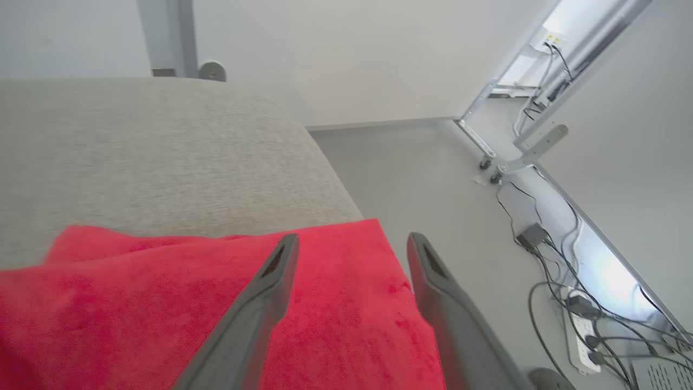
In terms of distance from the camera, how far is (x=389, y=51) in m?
0.651

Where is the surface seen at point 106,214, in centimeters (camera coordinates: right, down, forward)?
(-17.2, 1.5, 18.9)

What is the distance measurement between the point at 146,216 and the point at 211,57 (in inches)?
14.03

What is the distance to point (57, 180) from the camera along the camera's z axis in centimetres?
19.4

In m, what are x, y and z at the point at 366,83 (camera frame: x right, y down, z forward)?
(0.055, -0.286, 0.692)

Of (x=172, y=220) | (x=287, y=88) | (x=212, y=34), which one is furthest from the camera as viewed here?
(x=287, y=88)

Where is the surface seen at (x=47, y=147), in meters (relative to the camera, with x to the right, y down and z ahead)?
(-0.245, -0.039, 0.210)

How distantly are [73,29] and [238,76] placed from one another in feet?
0.779

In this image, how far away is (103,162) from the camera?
21.5cm

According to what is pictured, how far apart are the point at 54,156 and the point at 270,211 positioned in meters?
0.178

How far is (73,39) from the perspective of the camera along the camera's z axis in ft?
0.981

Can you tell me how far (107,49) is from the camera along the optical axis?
32.5cm

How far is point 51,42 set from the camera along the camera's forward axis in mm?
289

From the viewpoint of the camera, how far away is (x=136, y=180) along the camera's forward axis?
21.4cm

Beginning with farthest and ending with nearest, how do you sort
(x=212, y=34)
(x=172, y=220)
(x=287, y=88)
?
1. (x=287, y=88)
2. (x=212, y=34)
3. (x=172, y=220)

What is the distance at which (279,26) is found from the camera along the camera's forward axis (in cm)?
47.2

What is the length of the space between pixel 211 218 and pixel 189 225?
0.67 inches

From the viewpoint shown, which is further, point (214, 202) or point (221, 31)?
point (221, 31)

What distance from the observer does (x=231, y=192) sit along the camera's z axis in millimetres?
237

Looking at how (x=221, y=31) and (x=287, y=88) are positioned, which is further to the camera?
(x=287, y=88)

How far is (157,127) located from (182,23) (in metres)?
0.232

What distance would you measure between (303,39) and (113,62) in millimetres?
313

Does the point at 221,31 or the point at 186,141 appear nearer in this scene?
the point at 186,141
